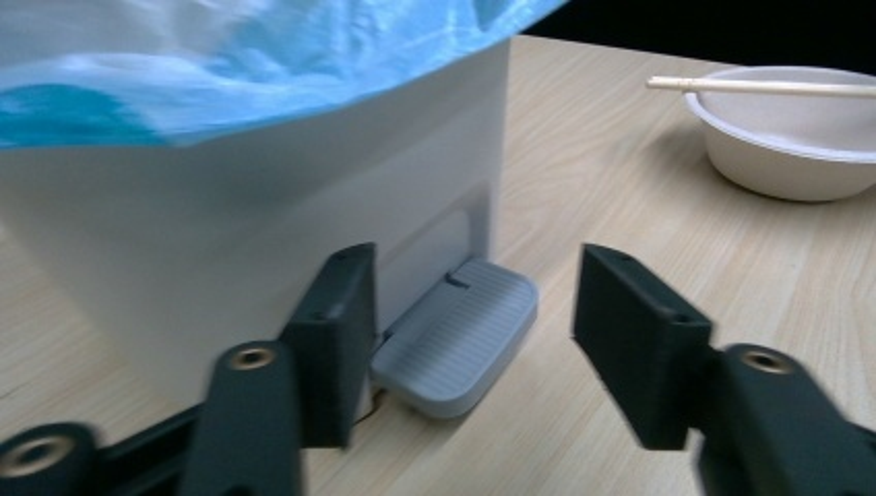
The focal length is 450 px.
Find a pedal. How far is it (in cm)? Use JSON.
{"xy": [461, 335], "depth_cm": 16.5}
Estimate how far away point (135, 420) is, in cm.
18.1
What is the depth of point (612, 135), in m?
0.340
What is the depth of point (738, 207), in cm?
25.9
